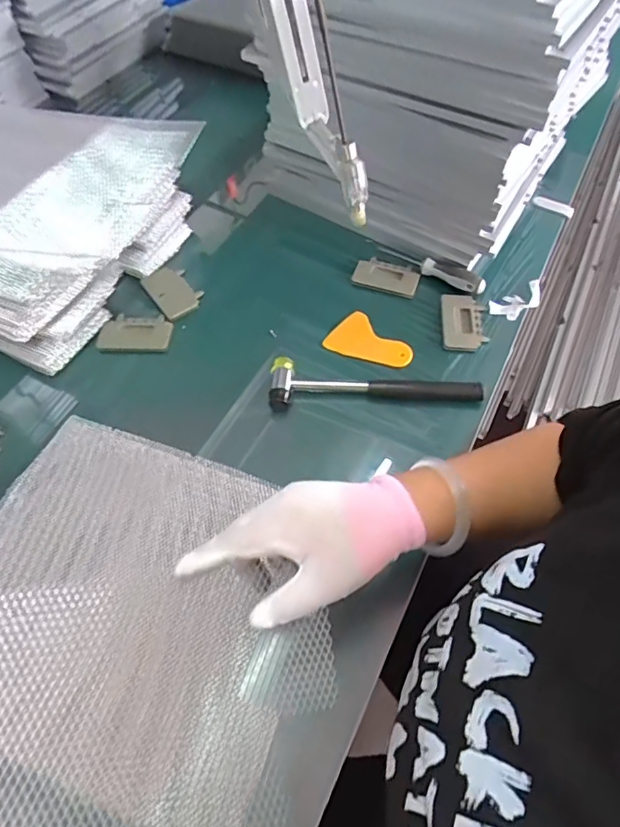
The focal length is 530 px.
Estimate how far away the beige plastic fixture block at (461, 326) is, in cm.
67.7
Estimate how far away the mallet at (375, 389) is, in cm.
61.3
